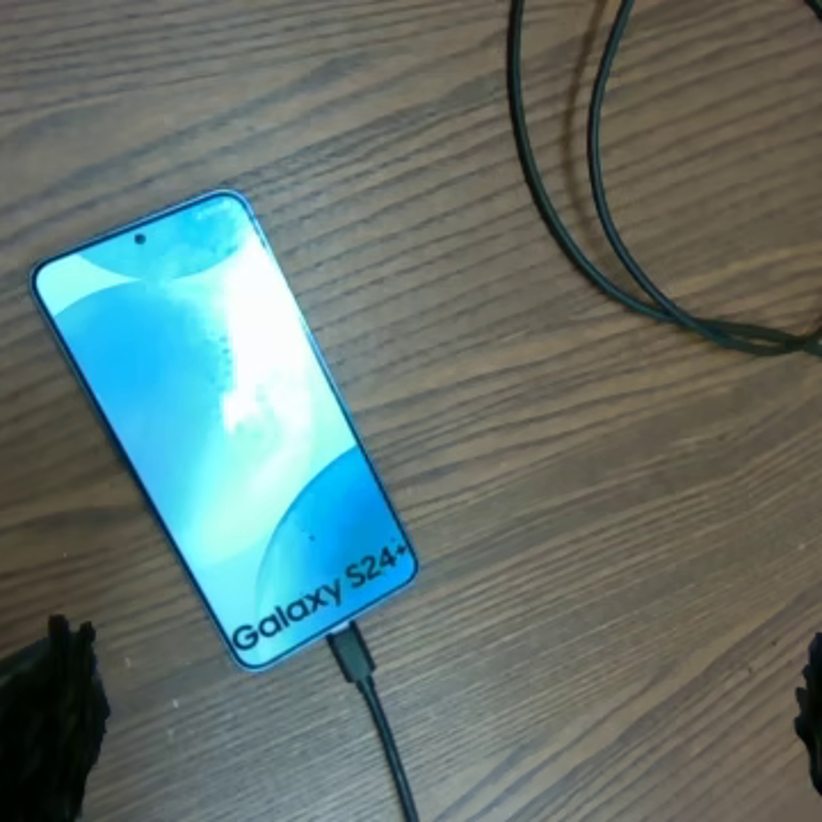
the phone at [165, 297] overall length	6 in.
the phone at [165, 297] grip opening	3 in.
the phone at [165, 297] camera range	10 in.
